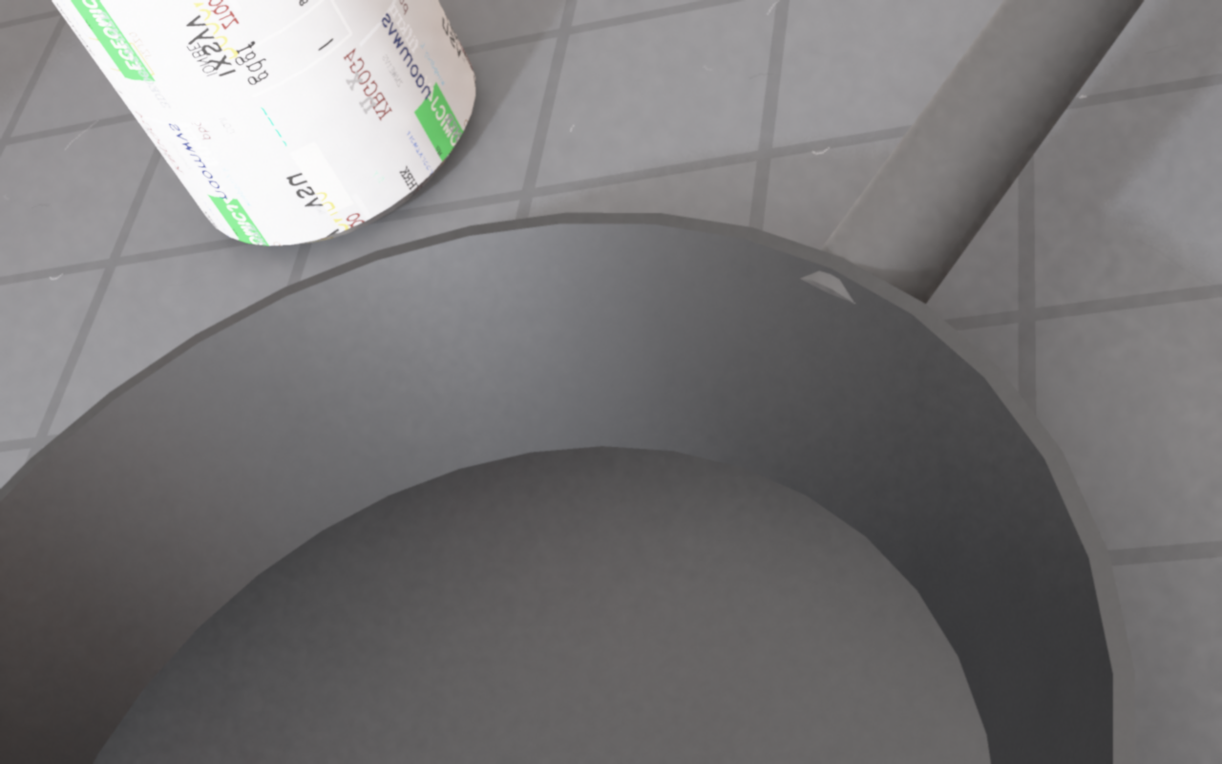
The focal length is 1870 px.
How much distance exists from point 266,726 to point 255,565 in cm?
4.0

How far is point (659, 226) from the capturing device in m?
0.36

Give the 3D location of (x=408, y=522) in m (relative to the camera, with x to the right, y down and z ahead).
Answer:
(-0.042, 0.029, 0.389)

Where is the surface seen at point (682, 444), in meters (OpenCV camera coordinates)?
(0.014, 0.013, 0.374)

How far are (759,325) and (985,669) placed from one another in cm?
7.9

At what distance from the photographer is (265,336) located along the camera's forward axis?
385mm

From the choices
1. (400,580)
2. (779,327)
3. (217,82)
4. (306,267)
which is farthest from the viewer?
(306,267)

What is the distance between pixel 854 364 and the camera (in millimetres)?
336

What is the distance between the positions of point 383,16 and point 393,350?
0.300ft

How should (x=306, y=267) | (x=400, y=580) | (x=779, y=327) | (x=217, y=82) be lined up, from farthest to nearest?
(x=306, y=267) > (x=217, y=82) > (x=400, y=580) > (x=779, y=327)

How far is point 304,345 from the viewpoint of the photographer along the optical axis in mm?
387

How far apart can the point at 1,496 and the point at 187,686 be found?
5.3cm

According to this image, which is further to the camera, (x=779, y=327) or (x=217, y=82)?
(x=217, y=82)

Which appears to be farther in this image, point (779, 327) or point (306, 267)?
point (306, 267)

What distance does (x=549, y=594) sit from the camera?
36.3cm

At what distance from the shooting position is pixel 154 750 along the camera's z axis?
373mm

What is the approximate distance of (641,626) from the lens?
1.151ft

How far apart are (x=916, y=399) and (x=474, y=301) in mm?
100

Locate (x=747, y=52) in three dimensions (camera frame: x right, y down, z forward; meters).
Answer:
(0.033, -0.080, 0.456)

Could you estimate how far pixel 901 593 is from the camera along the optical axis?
335 mm

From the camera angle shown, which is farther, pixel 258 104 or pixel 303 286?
pixel 258 104

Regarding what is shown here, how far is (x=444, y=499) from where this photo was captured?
0.39 m

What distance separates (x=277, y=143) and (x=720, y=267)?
0.13 meters
